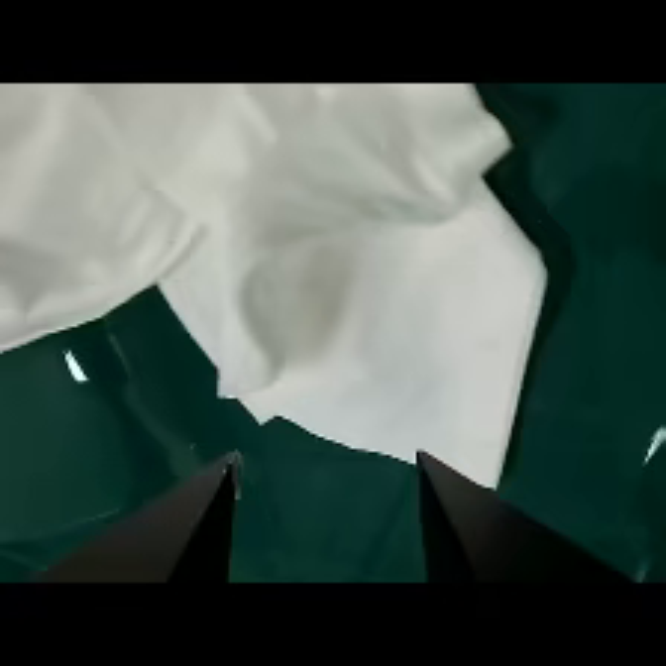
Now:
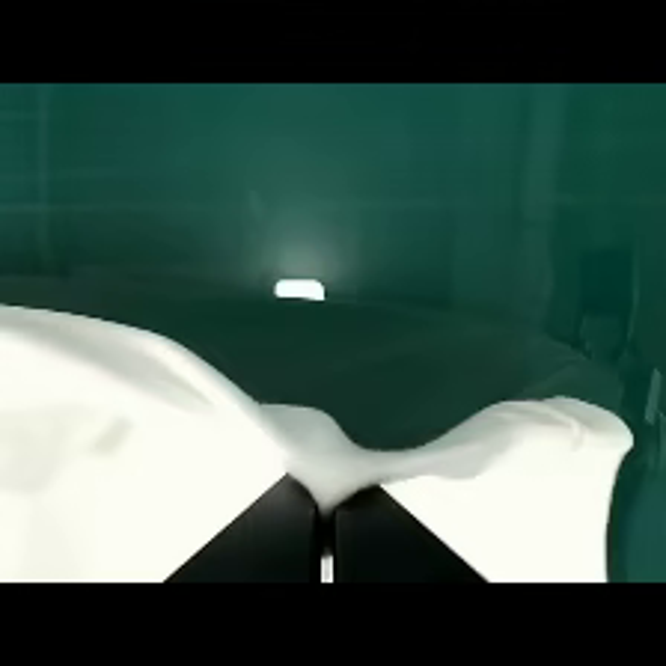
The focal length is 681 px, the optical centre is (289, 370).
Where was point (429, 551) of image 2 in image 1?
on the gripper
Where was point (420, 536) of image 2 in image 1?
on the gripper
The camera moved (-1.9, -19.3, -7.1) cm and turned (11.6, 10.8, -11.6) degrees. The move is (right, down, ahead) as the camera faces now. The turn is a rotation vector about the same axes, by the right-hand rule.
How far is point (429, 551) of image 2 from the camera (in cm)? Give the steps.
In image 1: it moves with the camera, so can't triangulate
Estimated depth ≈ 11.5 cm
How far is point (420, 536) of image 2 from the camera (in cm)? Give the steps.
In image 1: it moves with the camera, so can't triangulate
Estimated depth ≈ 12.1 cm
